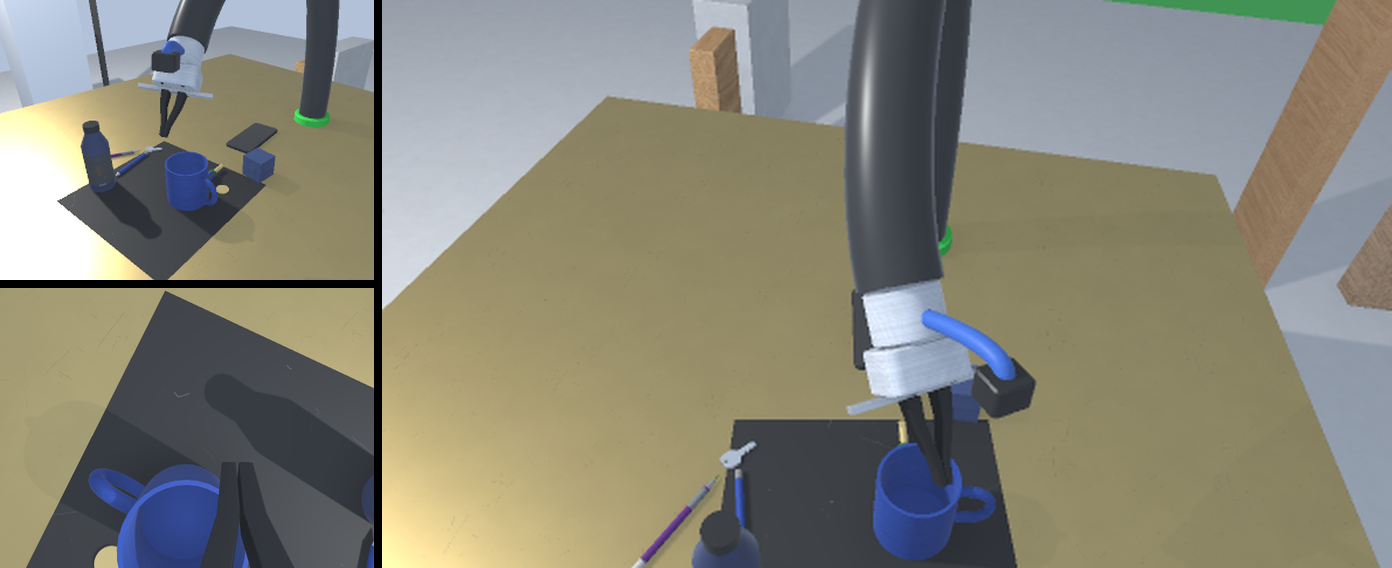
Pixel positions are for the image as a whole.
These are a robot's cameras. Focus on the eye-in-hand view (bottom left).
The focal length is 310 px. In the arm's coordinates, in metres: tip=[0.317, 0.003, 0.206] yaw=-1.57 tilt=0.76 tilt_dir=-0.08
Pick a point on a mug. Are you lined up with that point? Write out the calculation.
Mug: at (164, 517)
Where the gripper would land, going straight down: (205, 445)
Offset right in the picture ≈ -0.034 m
Offset up in the picture ≈ -0.058 m
Picture right, in the arm's axes = (cos(yaw), sin(yaw)) = (cos(-1.57), sin(-1.57)) = (0.001, -1.000)
Picture up, in the arm's axes = (-sin(yaw), cos(yaw)) = (1.000, 0.001)
Move = offset right × picture right + offset up × picture up = -0.034 × (0.001, -1.000) + (-0.058) × (1.000, 0.001) = (-0.058, 0.034) m
New position = tip + move = (0.317, 0.003) + (-0.058, 0.034) = (0.259, 0.037) m
Length of the move = √((-0.058)² + 0.034²) = 0.067 m
Lined up (within 0.02 m)? 0.067 ≥ 0.02, so no
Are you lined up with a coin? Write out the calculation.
Coin: at (106, 558)
Where the gripper would land, going straight down: (205, 445)
Offset right in the picture ≈ -0.080 m
Offset up in the picture ≈ -0.090 m
Picture right, in the arm's axes = (cos(yaw), sin(yaw)) = (cos(-1.57), sin(-1.57)) = (0.001, -1.000)
Picture up, in the arm's axes = (-sin(yaw), cos(yaw)) = (1.000, 0.001)
Move = offset right × picture right + offset up × picture up = -0.080 × (0.001, -1.000) + (-0.090) × (1.000, 0.001) = (-0.090, 0.080) m
New position = tip + move = (0.317, 0.003) + (-0.090, 0.080) = (0.227, 0.083) m
Length of the move = √((-0.090)² + 0.080²) = 0.120 m
Lined up (within 0.02 m)? 0.120 ≥ 0.02, so no
